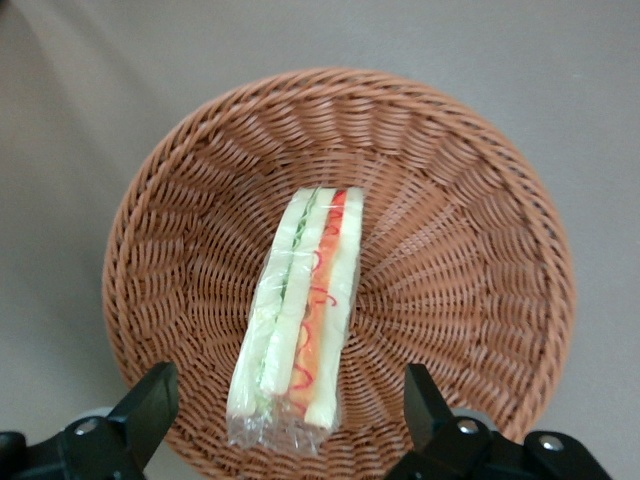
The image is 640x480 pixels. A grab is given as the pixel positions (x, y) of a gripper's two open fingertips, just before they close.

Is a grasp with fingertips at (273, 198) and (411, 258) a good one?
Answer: No

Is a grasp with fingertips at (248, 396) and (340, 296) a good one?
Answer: No

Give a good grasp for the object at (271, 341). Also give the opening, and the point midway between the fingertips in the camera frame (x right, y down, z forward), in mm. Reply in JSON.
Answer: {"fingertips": [[210, 335], [379, 360]], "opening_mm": 86, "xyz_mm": [-15, 52, 195]}

